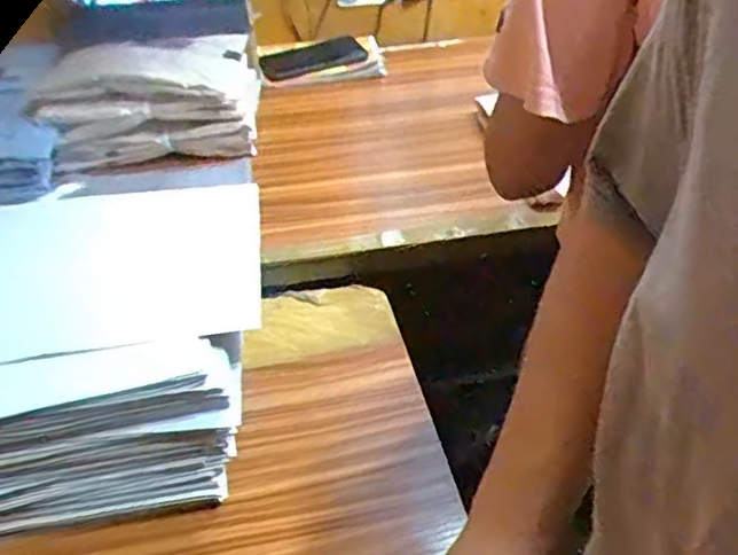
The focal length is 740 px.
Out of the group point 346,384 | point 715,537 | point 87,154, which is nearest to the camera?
point 715,537

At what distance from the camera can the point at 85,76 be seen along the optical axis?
0.881m

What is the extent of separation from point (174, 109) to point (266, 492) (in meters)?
0.535

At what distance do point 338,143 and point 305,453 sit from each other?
1.687ft

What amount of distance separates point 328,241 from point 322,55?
0.508 metres

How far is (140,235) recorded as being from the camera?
2.197ft

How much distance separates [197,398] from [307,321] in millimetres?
213

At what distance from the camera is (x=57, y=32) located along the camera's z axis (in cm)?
108.1

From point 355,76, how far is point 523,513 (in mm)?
897

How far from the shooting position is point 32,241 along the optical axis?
64.0cm

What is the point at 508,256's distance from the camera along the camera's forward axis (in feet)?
2.638

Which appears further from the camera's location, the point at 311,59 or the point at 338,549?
the point at 311,59

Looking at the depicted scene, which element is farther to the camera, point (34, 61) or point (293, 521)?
point (34, 61)

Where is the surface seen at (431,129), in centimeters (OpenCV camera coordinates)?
(8.6, -20.4, 101.8)

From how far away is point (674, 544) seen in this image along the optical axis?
22.9 centimetres

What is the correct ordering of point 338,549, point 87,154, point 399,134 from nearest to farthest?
point 338,549 < point 87,154 < point 399,134

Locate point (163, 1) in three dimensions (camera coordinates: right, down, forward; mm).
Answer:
(-292, -391, 1052)

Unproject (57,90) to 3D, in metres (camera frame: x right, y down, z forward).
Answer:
(-0.369, -0.222, 0.880)

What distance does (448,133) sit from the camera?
1008 mm

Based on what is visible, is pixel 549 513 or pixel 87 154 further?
pixel 87 154

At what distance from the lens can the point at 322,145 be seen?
3.207 feet

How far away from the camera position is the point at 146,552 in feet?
1.654

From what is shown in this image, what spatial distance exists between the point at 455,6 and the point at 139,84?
0.655m
